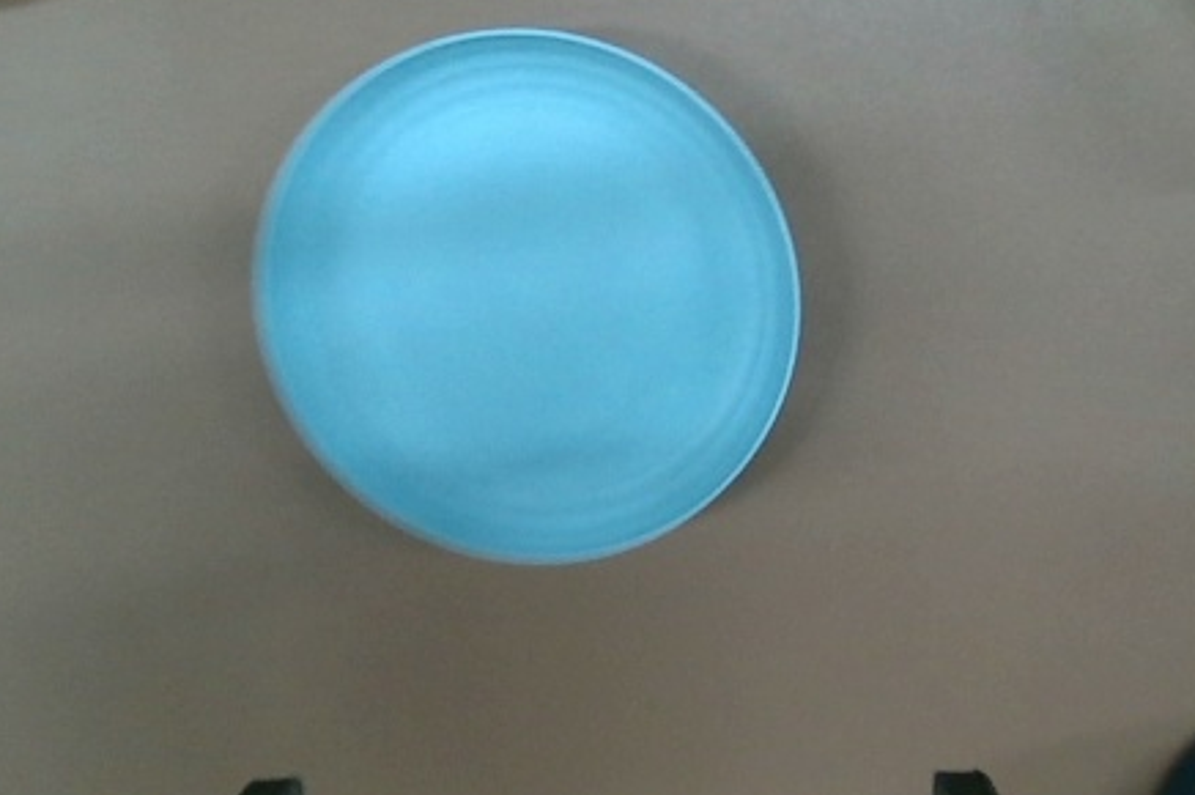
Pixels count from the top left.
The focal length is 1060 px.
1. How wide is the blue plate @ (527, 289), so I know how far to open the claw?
20.4 cm
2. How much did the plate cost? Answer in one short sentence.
The photo can't show what the plate cost.
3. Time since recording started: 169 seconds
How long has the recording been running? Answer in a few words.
169 seconds
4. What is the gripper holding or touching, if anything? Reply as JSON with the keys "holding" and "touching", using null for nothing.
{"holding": null, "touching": null}
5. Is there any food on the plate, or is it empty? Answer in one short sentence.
The plate is empty.
